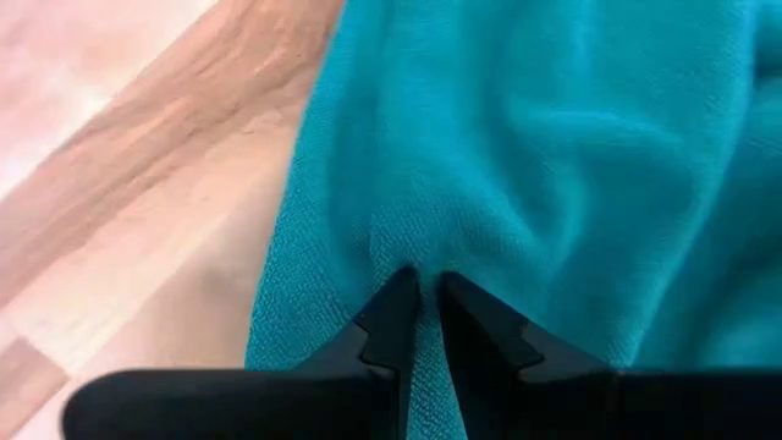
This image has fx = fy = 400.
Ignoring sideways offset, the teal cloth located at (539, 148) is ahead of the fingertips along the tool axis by 2.1 cm.
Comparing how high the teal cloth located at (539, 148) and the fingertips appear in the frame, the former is higher.
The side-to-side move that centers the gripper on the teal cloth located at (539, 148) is 3.3 cm to the right.
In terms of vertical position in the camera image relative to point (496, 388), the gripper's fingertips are further up.
